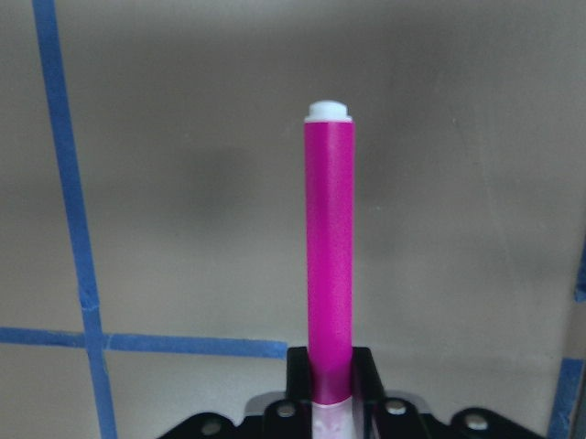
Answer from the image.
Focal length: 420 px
Input: How far would I have to move to get from the spot at pixel [197, 304] to the spot at pixel [223, 35] in a straight line? Report lengths in cm. Format: JSON
Output: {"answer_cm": 12.4}
Input: Which of these is closer to the viewer: the spot at pixel [108, 292] or the spot at pixel [223, 35]? Format: JSON
Output: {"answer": "spot at pixel [223, 35]"}
Input: Which one is farther, camera-wise: the spot at pixel [277, 404] or the spot at pixel [233, 40]? Format: JSON
Output: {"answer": "spot at pixel [233, 40]"}
Input: How far does the camera sit from the spot at pixel [415, 239]? Report lengths in cm. Format: JSON
Output: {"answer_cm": 18.9}
Input: Please estimate how far the spot at pixel [277, 404] lies from the spot at pixel [46, 368]. Report lengths in cm. Format: JSON
Output: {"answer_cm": 17.2}
